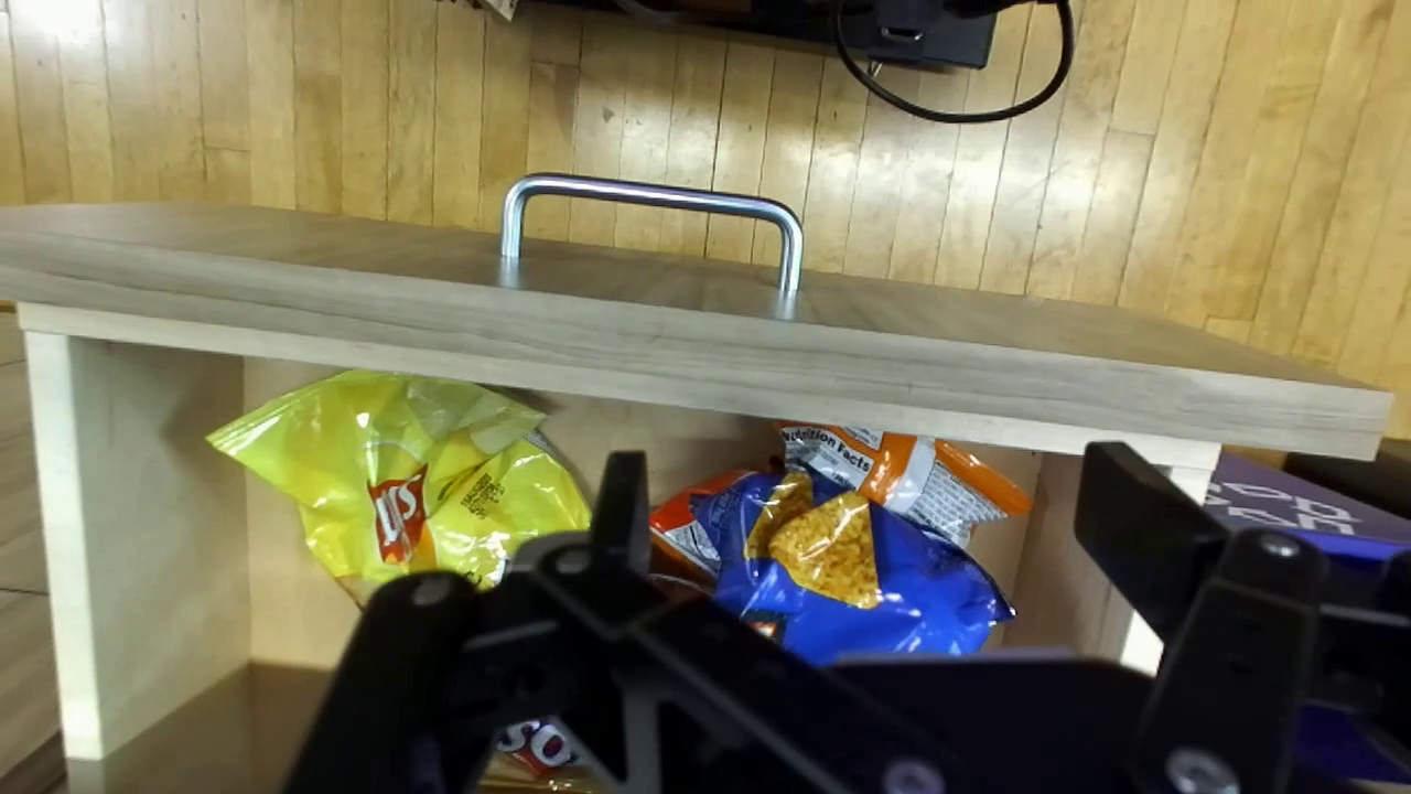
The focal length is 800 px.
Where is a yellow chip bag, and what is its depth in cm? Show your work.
Location: (442, 485)
Edge pixels: (303, 534), (537, 410)
Span in pixels = sqrt((537 - 303)^2 + (534 - 410)^2) = 265 px
Real span ≈ 10.5 cm
Depth = focal length * real span / span in pixels = 800 * 10.5 / 265 = 31.7 cm
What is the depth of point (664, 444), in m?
0.343
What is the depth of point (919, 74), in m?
0.958
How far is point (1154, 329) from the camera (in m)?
0.286
